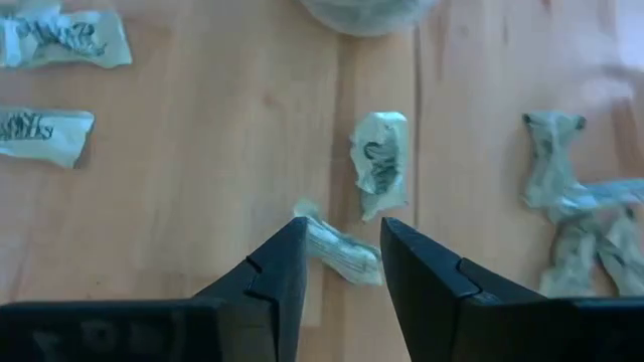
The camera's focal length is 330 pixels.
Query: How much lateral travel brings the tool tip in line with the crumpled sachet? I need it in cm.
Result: 0.2 centimetres left
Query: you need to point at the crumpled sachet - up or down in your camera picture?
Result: down
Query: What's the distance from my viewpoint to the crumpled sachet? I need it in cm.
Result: 15.1 centimetres
